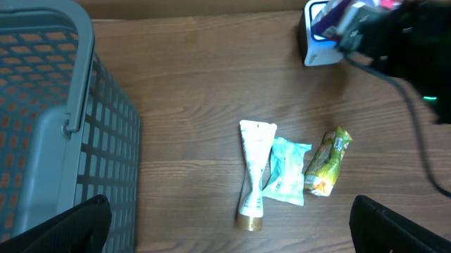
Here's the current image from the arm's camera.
Moving sideways at a steady speed, the yellow-green packet at (323, 171) would exit the picture quickest by heading which way, left or right? right
Starting from the centre of the picture, which direction leads toward the yellow-green packet at (323, 171), right or left? right
Poking the basket at (71, 121) so it moves toward the image's vertical centre line: right or left side? left
